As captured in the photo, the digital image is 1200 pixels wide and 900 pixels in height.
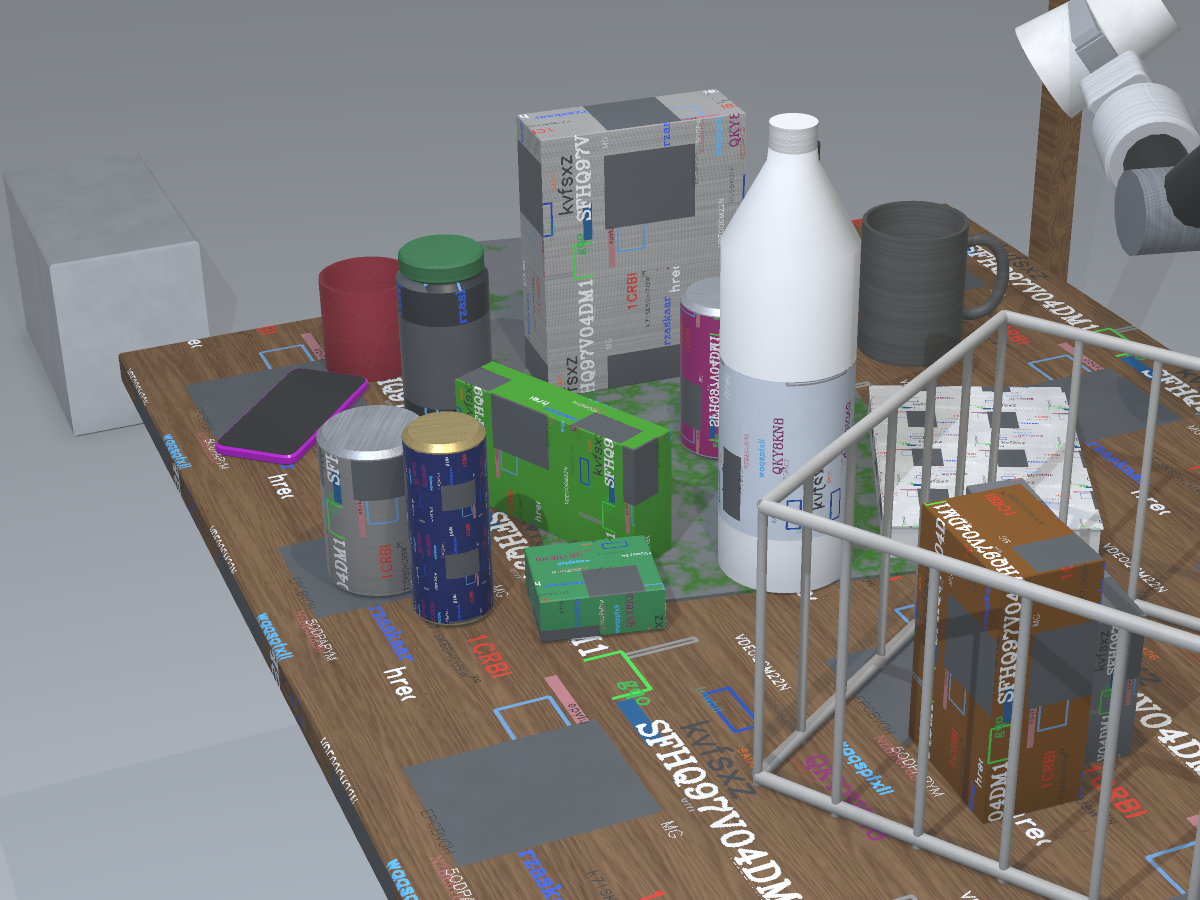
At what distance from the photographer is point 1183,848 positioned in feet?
3.96

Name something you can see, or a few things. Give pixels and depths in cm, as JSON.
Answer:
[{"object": "cup", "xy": [1117, 24], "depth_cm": 171.6}, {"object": "mug", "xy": [361, 317], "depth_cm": 171.2}]

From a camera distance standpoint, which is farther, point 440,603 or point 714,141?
point 714,141

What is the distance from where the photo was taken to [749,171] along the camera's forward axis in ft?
14.30

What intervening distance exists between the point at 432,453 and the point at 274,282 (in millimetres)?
2620

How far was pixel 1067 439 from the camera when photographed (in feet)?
4.57

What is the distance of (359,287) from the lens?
5.829 ft

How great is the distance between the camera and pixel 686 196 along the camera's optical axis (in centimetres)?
166.1

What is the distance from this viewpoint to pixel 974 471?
1.53 meters

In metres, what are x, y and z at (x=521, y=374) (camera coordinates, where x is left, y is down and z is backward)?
(0.055, -0.053, -1.529)

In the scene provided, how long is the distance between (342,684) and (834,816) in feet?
1.07

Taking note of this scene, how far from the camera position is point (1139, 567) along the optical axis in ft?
4.61

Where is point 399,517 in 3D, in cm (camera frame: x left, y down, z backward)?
(13.0, 4.4, -142.3)

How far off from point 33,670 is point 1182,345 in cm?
192.6

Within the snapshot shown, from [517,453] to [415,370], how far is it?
0.16 meters

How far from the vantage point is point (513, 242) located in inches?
77.96

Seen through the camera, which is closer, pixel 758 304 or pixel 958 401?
pixel 758 304

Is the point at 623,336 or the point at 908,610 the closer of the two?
the point at 908,610
